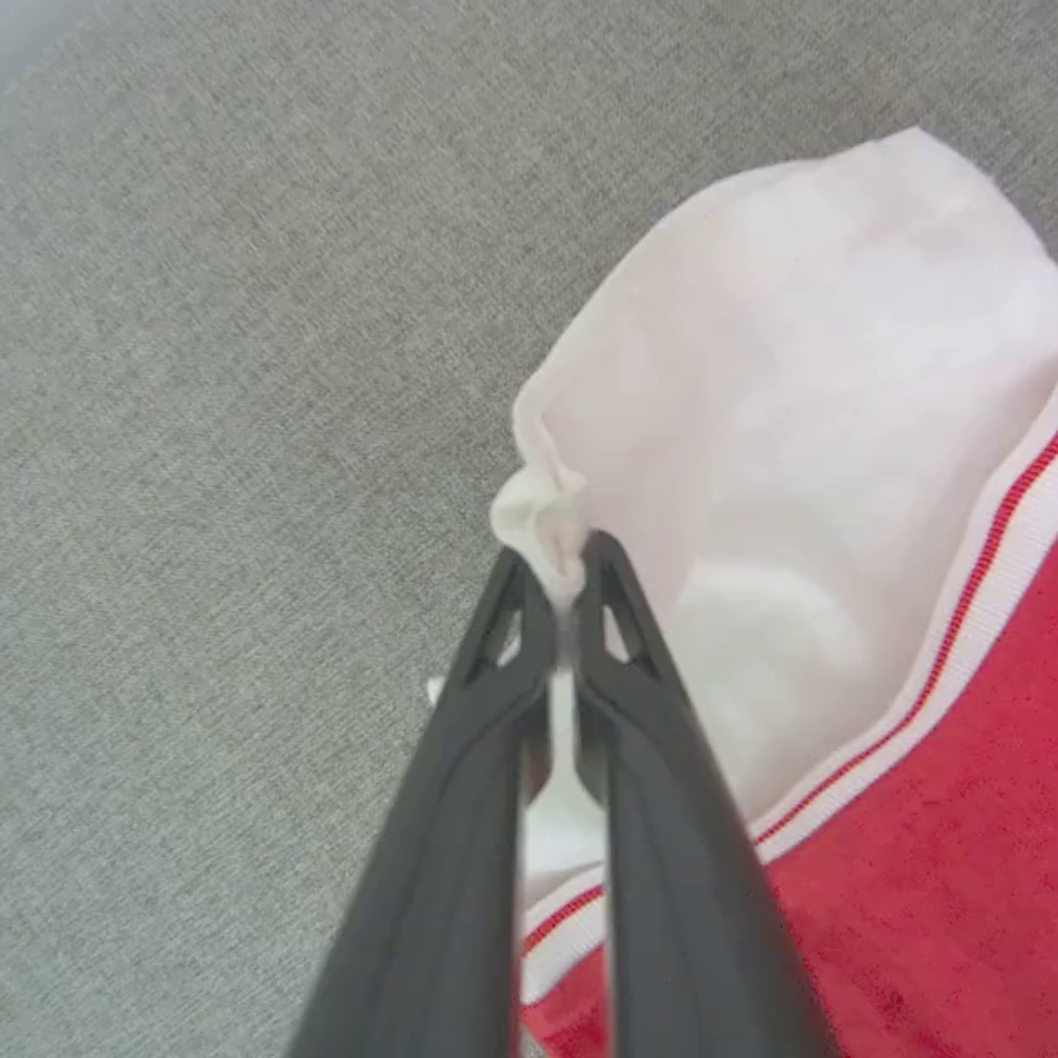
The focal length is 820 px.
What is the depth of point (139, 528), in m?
0.183
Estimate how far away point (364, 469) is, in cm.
17.8
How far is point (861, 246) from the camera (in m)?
0.154
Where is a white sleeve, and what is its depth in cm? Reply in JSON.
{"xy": [831, 409], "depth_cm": 15.6}
